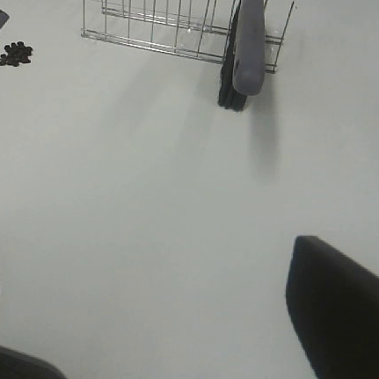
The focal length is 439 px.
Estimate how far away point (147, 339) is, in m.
0.360
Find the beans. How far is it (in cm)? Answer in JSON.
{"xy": [17, 54], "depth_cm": 62.5}
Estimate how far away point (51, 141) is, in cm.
51.0
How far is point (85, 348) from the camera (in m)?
0.353
